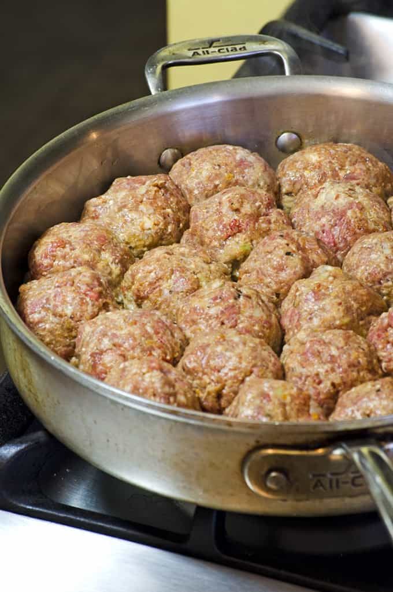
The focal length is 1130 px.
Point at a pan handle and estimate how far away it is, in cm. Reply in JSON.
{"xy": [217, 53], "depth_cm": 74.9}
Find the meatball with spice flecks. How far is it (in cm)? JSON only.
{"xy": [126, 341], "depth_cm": 61.8}
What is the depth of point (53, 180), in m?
0.72
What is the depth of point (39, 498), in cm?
61.3
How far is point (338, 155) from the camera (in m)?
0.74
